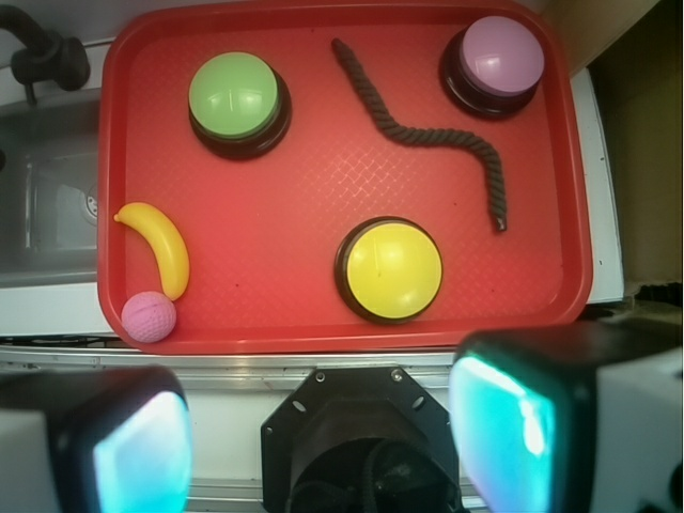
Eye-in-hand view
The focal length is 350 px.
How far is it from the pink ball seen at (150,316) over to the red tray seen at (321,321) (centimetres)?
13.5 centimeters
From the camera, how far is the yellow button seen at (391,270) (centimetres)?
26.2 centimeters
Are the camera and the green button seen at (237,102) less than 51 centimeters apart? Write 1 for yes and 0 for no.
1
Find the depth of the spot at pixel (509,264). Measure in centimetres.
29.7 centimeters
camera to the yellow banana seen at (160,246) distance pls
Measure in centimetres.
28.4 centimeters
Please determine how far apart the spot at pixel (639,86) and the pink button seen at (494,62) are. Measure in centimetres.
13.1 centimeters
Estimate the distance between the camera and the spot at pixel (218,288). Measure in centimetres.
29.5 centimeters
